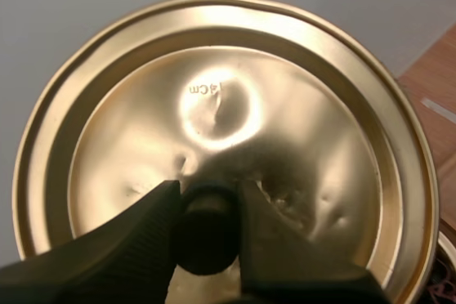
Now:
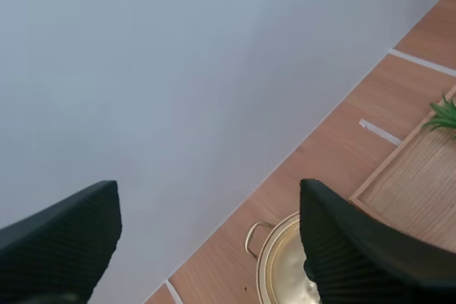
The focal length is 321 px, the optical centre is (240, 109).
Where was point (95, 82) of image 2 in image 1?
hidden
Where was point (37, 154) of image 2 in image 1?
hidden
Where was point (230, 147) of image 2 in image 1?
hidden
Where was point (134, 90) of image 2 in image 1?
hidden
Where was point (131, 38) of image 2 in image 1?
hidden
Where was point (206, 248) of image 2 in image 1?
hidden
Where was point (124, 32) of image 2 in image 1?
hidden
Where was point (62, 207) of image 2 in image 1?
on the gripper
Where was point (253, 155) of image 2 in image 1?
hidden
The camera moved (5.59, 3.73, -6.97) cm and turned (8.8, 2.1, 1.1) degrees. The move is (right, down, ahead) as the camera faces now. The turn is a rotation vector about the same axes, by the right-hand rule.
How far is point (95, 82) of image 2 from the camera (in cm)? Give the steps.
Match in image 1: hidden, so can't triangulate
Depth by eye ≈ 34.4 cm
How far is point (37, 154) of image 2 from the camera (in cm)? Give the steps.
Match in image 1: hidden, so can't triangulate
Depth by eye ≈ 34.2 cm
